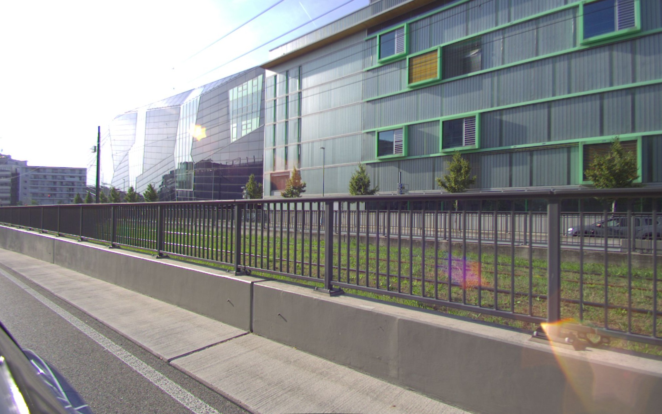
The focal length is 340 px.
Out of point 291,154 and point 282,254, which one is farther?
point 291,154

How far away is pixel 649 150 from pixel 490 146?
10743 mm

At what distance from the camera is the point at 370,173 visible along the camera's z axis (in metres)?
40.3

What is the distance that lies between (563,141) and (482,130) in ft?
21.6

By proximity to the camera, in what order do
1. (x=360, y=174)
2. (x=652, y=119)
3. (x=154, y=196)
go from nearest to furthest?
(x=652, y=119) < (x=360, y=174) < (x=154, y=196)

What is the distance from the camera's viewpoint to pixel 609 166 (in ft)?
70.2

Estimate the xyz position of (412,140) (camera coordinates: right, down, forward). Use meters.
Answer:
(9.33, -6.82, 36.85)

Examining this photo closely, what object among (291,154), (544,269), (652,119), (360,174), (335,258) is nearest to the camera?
(544,269)

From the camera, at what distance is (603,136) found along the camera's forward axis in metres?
26.2

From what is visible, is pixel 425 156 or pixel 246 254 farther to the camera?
pixel 425 156

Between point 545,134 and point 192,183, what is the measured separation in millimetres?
58677

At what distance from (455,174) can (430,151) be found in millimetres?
7754

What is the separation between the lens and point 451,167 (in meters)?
34.0

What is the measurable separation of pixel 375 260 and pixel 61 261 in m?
9.01

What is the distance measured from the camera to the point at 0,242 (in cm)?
1798

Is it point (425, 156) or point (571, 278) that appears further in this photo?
point (425, 156)

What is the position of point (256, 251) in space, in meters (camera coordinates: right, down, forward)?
(-2.31, 1.47, 11.36)

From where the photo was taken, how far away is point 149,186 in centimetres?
6902

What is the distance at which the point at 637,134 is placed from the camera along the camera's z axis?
25008mm

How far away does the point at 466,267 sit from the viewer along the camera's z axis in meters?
7.91

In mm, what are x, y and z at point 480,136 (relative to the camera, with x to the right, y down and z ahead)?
(14506, -6331, 32267)

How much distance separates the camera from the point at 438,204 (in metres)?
2.81

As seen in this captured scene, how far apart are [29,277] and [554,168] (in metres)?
33.3
